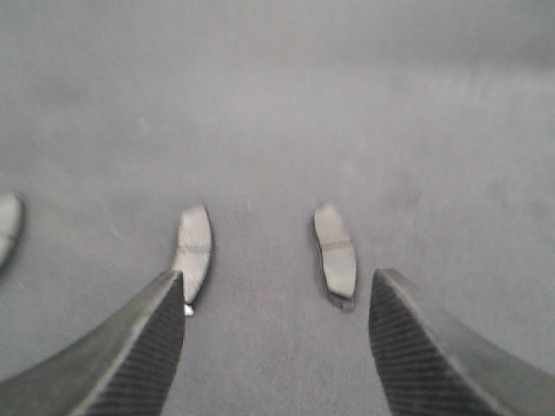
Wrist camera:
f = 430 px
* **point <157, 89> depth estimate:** 0.58 m
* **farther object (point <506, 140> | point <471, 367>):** point <506, 140>
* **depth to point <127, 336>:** 0.09 m
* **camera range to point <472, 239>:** 0.45 m
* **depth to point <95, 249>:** 0.44 m
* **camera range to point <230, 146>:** 0.52 m
